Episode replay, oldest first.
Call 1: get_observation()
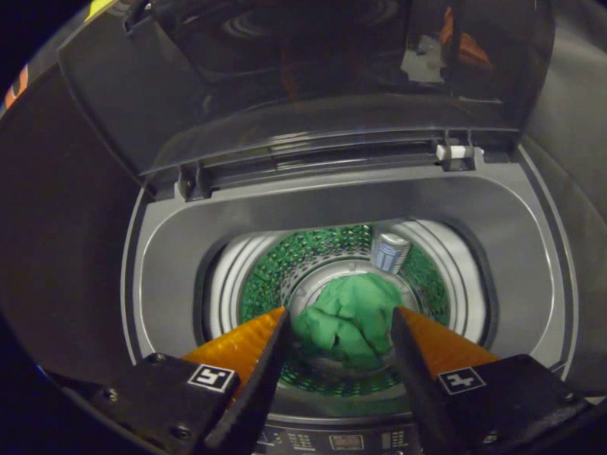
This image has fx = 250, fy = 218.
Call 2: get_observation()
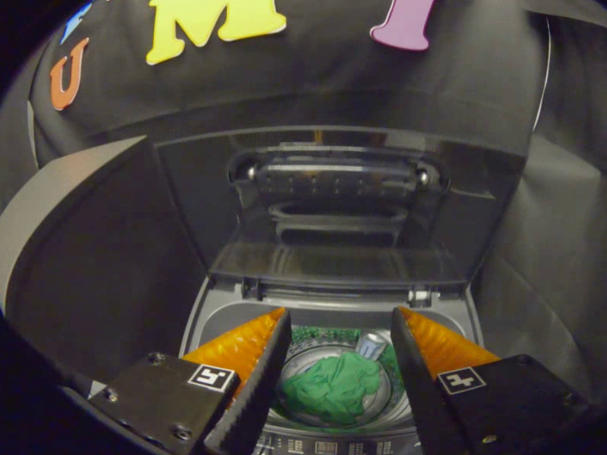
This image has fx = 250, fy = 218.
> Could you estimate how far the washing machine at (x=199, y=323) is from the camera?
around 294 mm
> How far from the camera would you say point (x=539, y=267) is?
around 369 mm
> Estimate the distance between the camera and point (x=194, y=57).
around 401 mm
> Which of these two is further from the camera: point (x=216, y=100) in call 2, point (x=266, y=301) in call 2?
point (x=216, y=100) in call 2
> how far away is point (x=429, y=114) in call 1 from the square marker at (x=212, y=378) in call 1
around 224 mm
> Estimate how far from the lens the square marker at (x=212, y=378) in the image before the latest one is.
around 68 mm
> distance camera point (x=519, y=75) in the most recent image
around 279 mm
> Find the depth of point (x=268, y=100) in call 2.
around 509 mm
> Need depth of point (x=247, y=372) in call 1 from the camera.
around 82 mm
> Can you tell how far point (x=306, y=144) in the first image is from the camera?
around 186 mm
